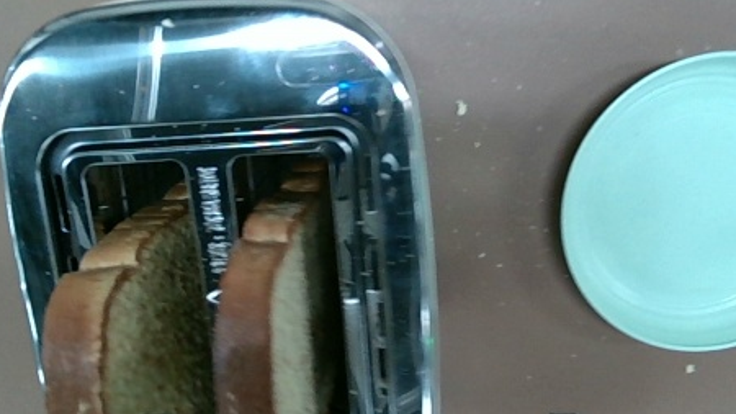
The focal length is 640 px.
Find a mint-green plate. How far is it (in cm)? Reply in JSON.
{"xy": [715, 202], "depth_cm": 41.9}
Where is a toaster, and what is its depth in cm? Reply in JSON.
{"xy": [162, 87], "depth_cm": 21.4}
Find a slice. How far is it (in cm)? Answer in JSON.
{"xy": [278, 336], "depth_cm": 20.6}
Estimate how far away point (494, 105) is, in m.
0.405
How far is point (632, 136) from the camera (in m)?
0.404
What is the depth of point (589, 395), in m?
0.457
